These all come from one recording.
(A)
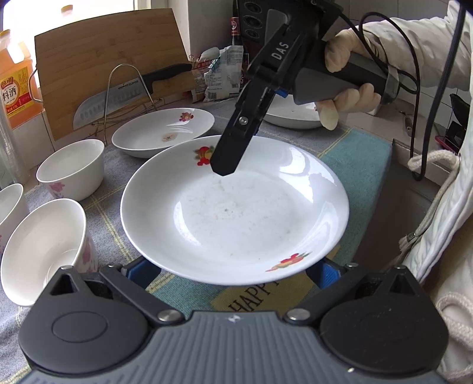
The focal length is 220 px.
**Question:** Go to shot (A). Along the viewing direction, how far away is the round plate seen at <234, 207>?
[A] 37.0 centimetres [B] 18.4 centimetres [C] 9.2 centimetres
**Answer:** B

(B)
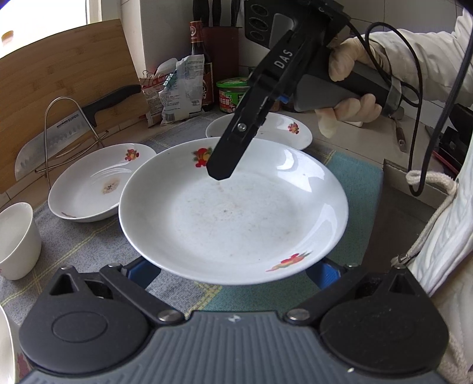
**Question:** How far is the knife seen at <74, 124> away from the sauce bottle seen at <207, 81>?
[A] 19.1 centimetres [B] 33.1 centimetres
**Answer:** B

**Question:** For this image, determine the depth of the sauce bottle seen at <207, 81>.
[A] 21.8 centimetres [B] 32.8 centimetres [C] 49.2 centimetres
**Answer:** C

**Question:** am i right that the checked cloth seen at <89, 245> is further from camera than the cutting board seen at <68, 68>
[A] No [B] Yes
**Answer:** A

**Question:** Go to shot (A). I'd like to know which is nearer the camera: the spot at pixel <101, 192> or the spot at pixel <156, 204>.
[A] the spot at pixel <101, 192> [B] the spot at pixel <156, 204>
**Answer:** B

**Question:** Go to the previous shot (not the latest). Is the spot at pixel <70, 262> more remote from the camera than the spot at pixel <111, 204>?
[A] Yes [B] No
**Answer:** B

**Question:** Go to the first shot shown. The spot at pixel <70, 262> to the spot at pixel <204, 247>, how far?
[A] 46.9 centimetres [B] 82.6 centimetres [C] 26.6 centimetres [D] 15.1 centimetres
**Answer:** D

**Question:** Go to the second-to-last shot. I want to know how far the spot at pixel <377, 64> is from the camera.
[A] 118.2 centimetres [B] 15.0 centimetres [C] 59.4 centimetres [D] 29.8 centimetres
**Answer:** B

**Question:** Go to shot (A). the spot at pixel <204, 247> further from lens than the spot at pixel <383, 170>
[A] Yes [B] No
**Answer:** B

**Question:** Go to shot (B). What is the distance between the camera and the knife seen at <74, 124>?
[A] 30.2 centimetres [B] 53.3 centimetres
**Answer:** A

